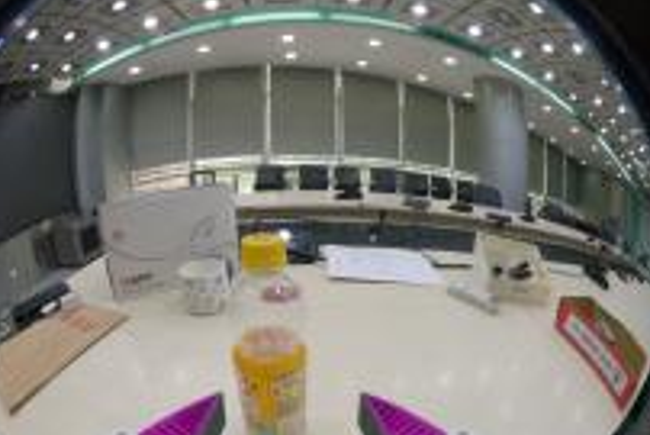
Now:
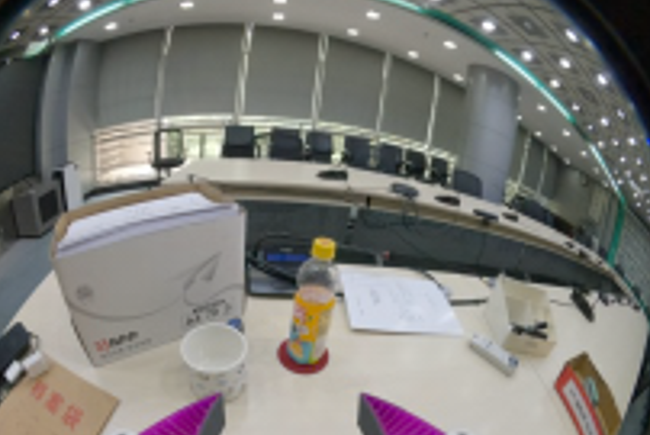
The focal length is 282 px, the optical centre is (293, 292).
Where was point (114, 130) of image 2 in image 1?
[150, 172]
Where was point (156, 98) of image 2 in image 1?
[187, 141]
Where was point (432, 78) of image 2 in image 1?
[445, 101]
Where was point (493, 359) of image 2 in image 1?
[473, 299]
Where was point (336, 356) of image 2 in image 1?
[309, 292]
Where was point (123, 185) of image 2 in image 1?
hidden
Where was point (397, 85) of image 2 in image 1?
[413, 112]
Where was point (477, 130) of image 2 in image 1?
[492, 144]
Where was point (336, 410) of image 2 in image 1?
[298, 322]
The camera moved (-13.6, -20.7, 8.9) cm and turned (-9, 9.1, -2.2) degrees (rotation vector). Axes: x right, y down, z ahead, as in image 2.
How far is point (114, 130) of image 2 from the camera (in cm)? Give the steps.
In image 1: (150, 172)
Lens distortion: too large to triangulate
Estimated depth ≈ 351.3 cm
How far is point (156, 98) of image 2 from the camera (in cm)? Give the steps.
In image 1: (187, 141)
Lens distortion: too large to triangulate
Estimated depth ≈ 345.4 cm
